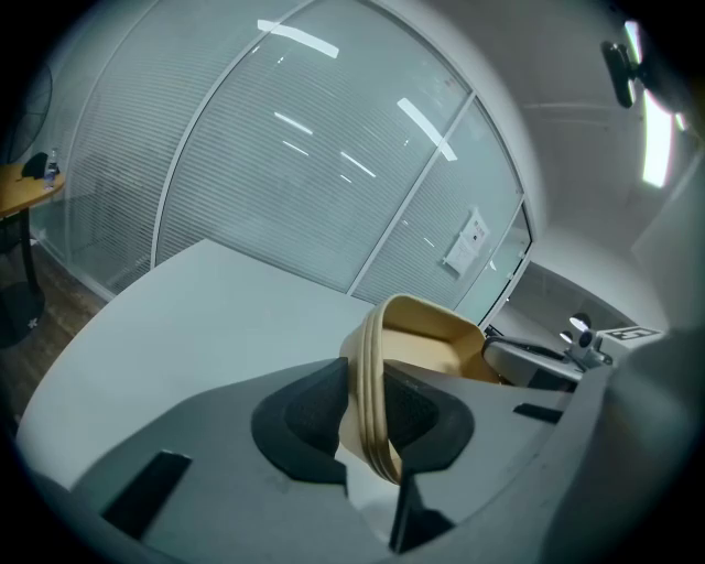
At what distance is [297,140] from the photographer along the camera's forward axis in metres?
0.562

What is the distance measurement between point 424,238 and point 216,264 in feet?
3.566

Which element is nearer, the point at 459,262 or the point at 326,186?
the point at 326,186

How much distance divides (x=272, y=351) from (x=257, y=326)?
0.298 ft

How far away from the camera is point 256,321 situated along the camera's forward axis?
42.9 cm

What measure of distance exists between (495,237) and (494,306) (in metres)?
1.130

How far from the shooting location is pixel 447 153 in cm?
77.2

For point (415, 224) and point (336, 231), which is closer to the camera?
point (336, 231)

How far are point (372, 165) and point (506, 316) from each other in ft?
21.204

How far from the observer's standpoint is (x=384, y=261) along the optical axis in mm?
972

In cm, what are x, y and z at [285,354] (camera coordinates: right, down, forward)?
(-18.1, 19.3, 39.6)

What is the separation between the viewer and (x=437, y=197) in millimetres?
888

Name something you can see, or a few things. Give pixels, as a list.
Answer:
- tan tray [424, 329]

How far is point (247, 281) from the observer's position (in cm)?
55.0

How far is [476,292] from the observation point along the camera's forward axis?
1.468 m

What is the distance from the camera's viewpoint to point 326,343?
0.523 metres

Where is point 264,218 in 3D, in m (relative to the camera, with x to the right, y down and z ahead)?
(-0.404, -0.279, 0.668)
